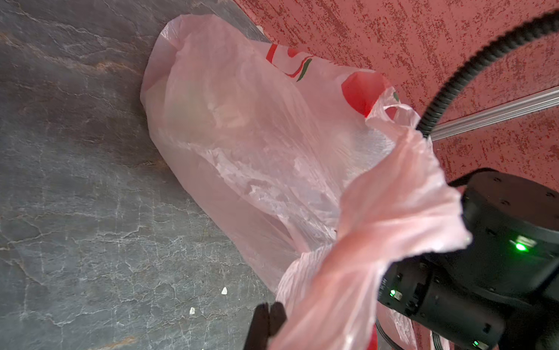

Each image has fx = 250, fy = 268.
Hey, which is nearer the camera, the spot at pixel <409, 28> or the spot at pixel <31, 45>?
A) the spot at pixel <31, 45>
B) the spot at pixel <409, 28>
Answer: A) the spot at pixel <31, 45>
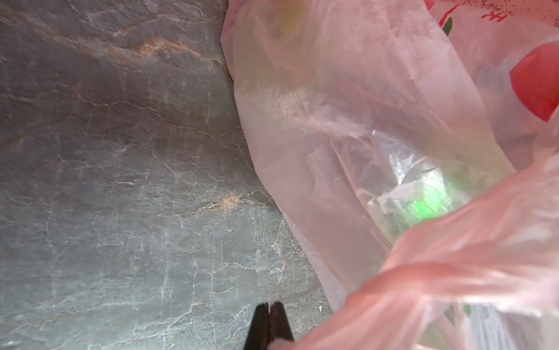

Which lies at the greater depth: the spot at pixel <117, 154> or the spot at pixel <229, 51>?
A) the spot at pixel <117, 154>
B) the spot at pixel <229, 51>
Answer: B) the spot at pixel <229, 51>
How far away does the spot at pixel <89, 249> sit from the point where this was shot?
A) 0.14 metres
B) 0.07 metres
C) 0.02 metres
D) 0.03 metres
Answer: A) 0.14 metres
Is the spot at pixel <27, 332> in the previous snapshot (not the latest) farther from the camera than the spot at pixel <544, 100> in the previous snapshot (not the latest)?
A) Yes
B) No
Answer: B) No
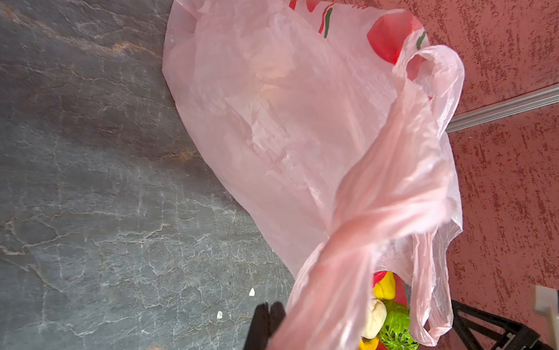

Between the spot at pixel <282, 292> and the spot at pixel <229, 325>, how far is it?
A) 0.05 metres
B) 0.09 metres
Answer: B) 0.09 metres
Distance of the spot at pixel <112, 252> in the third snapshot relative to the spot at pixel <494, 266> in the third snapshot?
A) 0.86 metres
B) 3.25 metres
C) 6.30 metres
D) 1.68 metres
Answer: A) 0.86 metres
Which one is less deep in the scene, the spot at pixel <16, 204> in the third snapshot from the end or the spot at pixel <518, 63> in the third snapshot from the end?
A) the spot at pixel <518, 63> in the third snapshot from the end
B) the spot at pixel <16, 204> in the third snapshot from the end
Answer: B) the spot at pixel <16, 204> in the third snapshot from the end
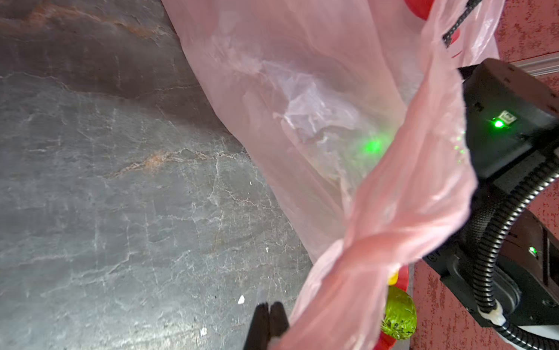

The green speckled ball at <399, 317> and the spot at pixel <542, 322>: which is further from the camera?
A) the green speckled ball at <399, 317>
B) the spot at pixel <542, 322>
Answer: A) the green speckled ball at <399, 317>
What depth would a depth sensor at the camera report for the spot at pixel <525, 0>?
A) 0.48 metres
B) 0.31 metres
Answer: A) 0.48 metres
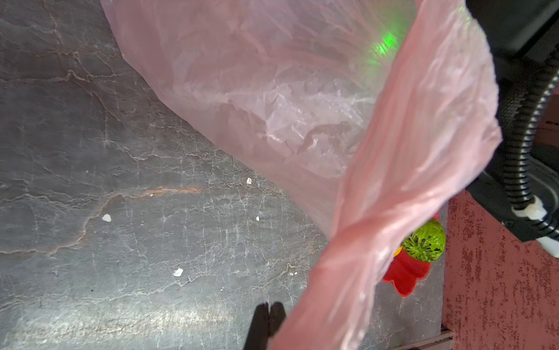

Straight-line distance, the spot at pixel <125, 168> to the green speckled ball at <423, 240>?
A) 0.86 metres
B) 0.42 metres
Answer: B) 0.42 metres
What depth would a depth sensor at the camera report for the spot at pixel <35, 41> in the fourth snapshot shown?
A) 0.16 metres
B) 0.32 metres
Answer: A) 0.16 metres
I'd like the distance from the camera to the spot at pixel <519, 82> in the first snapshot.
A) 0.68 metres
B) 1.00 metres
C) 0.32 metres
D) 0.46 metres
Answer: A) 0.68 metres
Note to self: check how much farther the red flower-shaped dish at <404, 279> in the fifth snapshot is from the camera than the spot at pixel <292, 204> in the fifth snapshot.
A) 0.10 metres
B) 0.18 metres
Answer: A) 0.10 metres
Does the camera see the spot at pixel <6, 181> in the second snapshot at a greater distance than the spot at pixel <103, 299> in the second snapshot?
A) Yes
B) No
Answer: B) No
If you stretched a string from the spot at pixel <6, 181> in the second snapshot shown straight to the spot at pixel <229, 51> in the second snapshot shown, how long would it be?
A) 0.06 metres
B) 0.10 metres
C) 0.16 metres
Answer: C) 0.16 metres
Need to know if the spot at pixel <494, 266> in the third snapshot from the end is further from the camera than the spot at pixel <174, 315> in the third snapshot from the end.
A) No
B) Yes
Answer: B) Yes
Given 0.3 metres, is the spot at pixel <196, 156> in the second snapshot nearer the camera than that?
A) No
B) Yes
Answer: B) Yes
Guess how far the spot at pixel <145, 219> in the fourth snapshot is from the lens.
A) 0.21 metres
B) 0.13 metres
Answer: A) 0.21 metres
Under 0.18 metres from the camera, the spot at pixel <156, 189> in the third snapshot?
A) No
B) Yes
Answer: A) No
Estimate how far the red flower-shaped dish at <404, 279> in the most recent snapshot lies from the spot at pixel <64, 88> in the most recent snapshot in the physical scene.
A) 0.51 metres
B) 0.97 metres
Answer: A) 0.51 metres
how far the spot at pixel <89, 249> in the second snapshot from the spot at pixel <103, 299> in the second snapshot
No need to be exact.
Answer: 0.03 metres.
